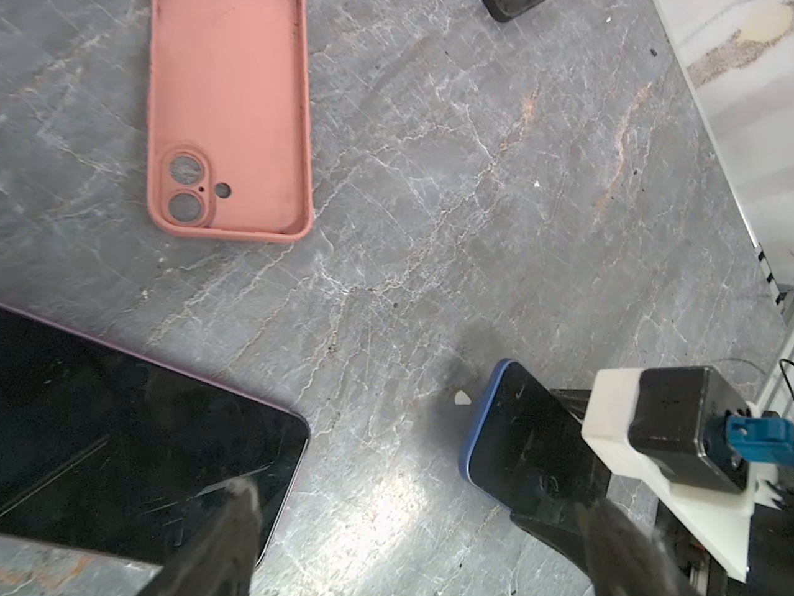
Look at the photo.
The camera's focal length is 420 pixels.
### Suppose the planner mirrors the frame horizontally. Which side, right or left, holds the purple-edged phone?
right

### For a narrow frame that holds only half the photo, left or right, which half should go in so the empty pink case @ (230, 90) is included?
left

### If I draw an arrow from the purple-edged phone to the gripper, does it point left or right?
right

